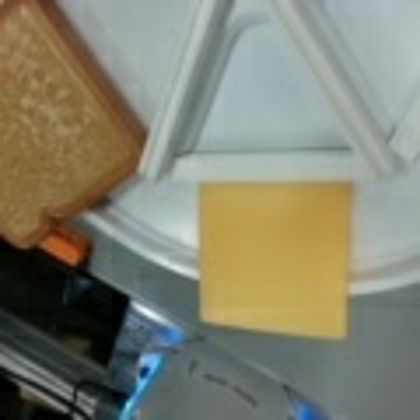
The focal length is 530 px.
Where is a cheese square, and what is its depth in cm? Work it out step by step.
Location: (274, 257)
Opposite edges: (201, 260), (348, 260)
Apparent size = 348 - 201 = 147 px
Real size: about 6.2 cm
Distance from the camera = focal length * real size / apparent size = 530 * 6.2 / 147 = 22.4 cm
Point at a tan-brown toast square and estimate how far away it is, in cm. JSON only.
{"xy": [50, 117], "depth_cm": 21.8}
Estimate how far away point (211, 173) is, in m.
0.21
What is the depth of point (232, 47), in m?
0.20
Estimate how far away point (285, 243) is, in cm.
21.2
